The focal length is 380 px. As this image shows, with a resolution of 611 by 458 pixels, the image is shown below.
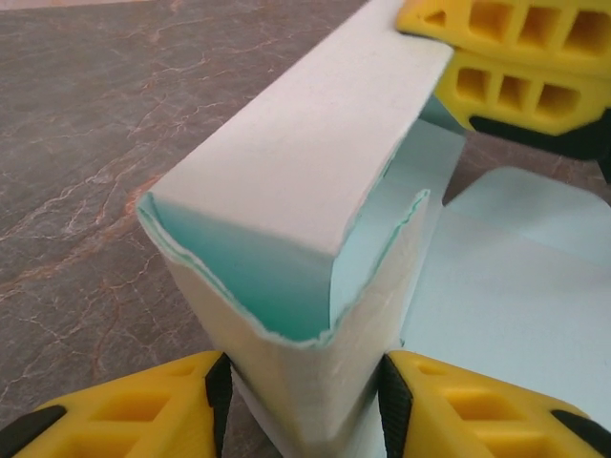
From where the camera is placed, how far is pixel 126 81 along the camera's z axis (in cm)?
27.2

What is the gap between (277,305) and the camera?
0.226ft

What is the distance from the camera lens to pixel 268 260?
65mm

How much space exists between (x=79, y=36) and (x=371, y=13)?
0.292 metres

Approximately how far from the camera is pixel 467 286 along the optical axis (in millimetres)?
181

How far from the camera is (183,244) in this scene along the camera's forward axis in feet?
0.232

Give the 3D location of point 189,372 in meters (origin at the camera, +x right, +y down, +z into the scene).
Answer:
(-0.023, 0.030, 0.079)

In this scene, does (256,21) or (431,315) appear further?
(256,21)

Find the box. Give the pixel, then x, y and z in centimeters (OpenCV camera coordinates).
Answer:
(286, 191), at (-0.3, -0.7, 6.9)

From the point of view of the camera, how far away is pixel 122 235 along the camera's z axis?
0.599 ft

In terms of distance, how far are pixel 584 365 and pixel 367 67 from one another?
0.507 ft

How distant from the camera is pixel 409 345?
0.520 feet

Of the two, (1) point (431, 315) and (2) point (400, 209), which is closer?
(1) point (431, 315)

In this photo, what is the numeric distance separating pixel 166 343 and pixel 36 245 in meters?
0.082

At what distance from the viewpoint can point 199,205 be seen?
0.067m

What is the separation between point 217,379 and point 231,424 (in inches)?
2.39

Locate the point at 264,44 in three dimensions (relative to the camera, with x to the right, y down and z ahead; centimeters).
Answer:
(-3.2, -16.6, 33.4)

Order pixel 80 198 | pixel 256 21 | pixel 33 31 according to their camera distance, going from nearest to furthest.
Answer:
pixel 80 198
pixel 33 31
pixel 256 21
